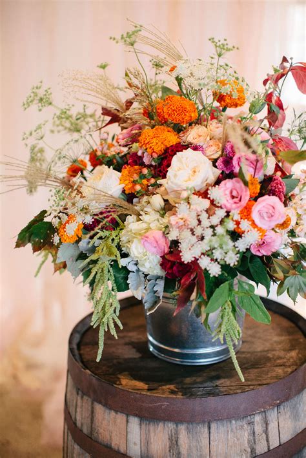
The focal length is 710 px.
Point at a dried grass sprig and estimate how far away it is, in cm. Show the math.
Pixel: (91, 88)
Opposite edges: (59, 75), (124, 104)
Apparent span = √((124 - 59)² + (104 - 75)²) = 71 px
Actual span ≈ 14.7 cm
Depth = focal length × actual span / apparent span = 710 × 14.7 / 71 = 147.0 cm
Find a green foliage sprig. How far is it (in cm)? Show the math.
Pixel: (104, 283)
Opposite edges: (99, 360), (118, 218)
Apparent span = √((118 - 99)² + (360 - 218)²) = 143 px
Actual span ≈ 25.1 cm
Depth = focal length × actual span / apparent span = 710 × 25.1 / 143 = 124.6 cm
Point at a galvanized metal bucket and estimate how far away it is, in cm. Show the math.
Pixel: (184, 335)
Opposite edges: (147, 322), (236, 350)
Apparent span = √((236 - 147)² + (350 - 322)²) = 93 px
Actual span ≈ 18.1 cm
Depth = focal length × actual span / apparent span = 710 × 18.1 / 93 = 138.2 cm
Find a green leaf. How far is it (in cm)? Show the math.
Pixel: (252, 303)
Opposite edges: (238, 279), (266, 323)
Apparent span = √((266 - 238)² + (323 - 279)²) = 52 px
Actual span ≈ 8.8 cm
Depth = focal length × actual span / apparent span = 710 × 8.8 / 52 = 120.2 cm
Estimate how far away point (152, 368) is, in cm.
137.2
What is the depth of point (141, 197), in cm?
132.2
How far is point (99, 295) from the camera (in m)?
1.241
